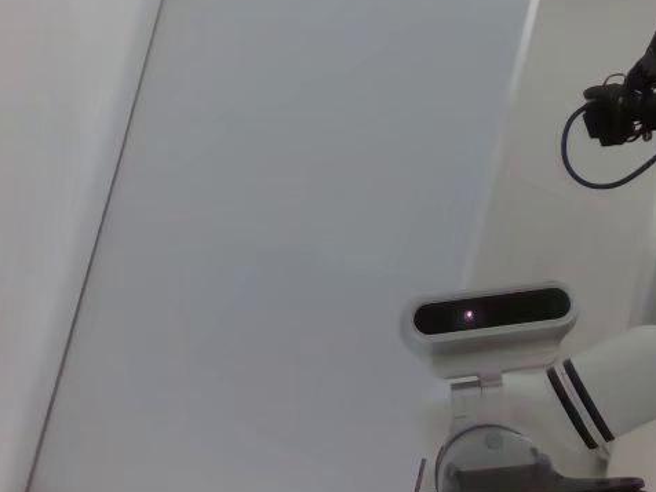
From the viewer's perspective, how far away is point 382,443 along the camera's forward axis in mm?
820

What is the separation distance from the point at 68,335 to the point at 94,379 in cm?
5.6

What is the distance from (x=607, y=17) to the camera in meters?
1.971

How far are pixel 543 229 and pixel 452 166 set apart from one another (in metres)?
1.061

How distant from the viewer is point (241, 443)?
0.844 metres

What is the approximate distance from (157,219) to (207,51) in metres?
0.189

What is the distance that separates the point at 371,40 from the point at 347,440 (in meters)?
0.410

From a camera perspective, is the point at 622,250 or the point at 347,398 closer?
the point at 347,398

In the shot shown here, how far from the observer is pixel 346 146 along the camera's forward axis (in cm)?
86.4

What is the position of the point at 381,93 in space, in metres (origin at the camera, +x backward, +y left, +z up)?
(-0.866, -0.055, 0.158)

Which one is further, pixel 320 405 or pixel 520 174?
pixel 520 174

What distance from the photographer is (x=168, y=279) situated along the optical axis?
2.878 feet

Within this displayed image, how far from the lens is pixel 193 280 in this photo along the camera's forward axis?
2.864ft

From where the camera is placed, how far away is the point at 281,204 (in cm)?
86.8

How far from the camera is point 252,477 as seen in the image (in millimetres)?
837

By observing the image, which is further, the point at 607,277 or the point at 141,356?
the point at 607,277

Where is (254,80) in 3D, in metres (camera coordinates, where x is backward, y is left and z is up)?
(-0.892, 0.078, 0.176)

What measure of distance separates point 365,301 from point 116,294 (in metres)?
0.263

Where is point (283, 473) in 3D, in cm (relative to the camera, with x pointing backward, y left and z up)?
(-83.3, 4.4, -22.5)

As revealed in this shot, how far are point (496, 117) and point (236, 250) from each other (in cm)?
29.7

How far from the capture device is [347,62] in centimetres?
87.7
